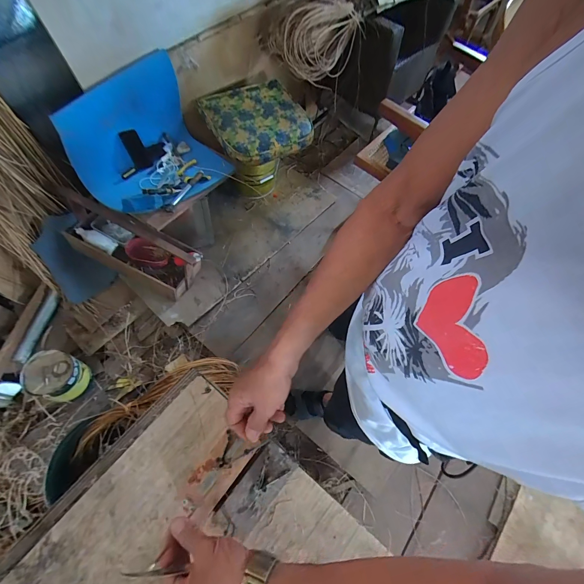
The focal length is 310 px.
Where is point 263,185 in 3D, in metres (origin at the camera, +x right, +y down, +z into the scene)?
(-0.152, -0.574, 1.676)

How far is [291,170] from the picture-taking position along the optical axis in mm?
1776

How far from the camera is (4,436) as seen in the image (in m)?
1.252

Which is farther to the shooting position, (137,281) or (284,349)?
(137,281)

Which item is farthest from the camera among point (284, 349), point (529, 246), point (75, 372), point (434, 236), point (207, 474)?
point (75, 372)

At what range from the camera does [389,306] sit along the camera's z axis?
1.148 feet

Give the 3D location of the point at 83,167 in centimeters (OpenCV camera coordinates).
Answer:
(-90.5, -53.8, 134.4)

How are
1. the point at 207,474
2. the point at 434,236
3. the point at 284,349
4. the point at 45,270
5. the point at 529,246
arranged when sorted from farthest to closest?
the point at 45,270
the point at 207,474
the point at 284,349
the point at 434,236
the point at 529,246

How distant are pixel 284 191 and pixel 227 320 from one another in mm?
800

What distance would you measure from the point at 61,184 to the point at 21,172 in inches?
5.78

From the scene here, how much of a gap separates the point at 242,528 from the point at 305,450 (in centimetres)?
84.8

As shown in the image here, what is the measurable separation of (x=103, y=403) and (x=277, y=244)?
1056 millimetres

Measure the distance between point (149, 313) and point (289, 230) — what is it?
799 millimetres

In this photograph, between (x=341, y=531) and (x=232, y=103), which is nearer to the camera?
(x=341, y=531)

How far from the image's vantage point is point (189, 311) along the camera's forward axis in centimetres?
140.0

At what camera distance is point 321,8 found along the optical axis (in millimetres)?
1238

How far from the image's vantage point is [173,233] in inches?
53.79

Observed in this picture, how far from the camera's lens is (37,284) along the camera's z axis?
1.368m

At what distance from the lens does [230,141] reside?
1344 millimetres

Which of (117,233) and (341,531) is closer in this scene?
(341,531)

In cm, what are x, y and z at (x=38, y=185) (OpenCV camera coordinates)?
(-100.7, -42.2, 123.2)

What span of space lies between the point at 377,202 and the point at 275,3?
4.970 ft

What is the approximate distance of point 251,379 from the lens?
394 millimetres
